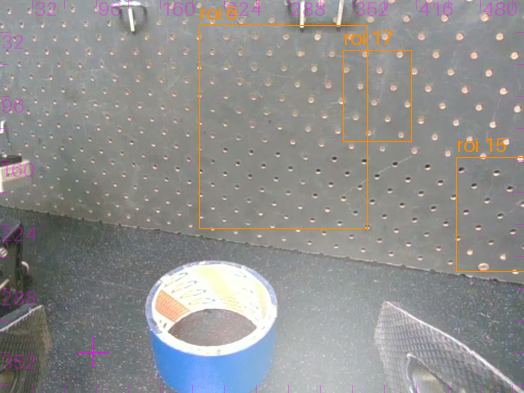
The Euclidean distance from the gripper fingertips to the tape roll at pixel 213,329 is 21.2 cm.
